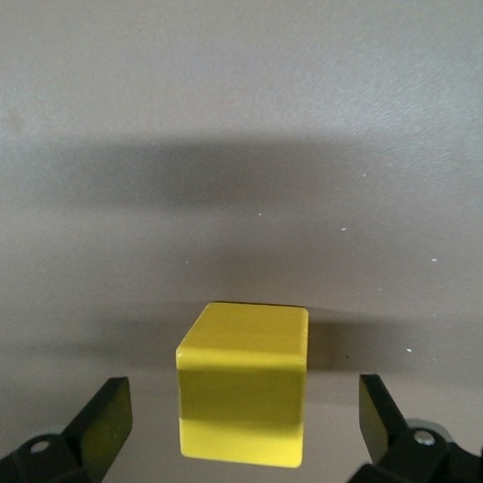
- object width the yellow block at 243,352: 5.0 centimetres.
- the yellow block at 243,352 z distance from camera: 15.3 centimetres.
